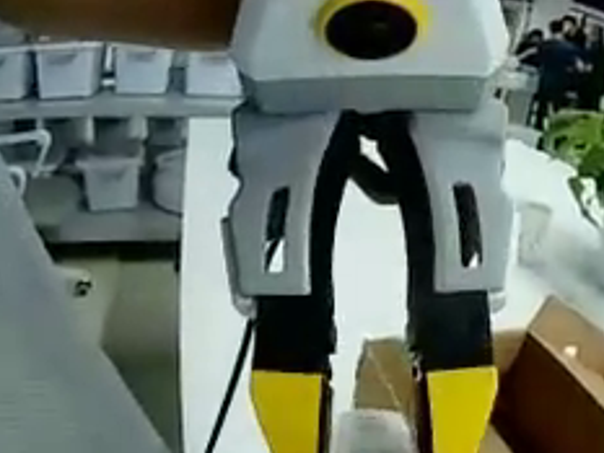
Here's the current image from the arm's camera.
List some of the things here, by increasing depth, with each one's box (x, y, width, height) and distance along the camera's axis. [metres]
1. white storage bin: [31, 41, 73, 57], 1.846 m
2. white storage bin: [114, 47, 60, 49], 2.034 m
3. white storage bin: [187, 52, 54, 46], 2.115 m
4. white storage bin: [75, 155, 68, 57], 2.257 m
5. white storage bin: [150, 150, 37, 65], 2.454 m

